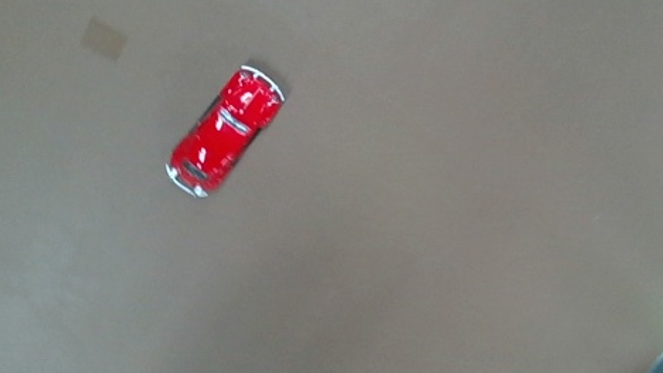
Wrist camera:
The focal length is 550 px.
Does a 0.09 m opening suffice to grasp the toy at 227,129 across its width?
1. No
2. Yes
2
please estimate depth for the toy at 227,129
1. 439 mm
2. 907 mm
1
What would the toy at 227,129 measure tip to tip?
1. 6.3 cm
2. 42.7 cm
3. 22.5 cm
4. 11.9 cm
4
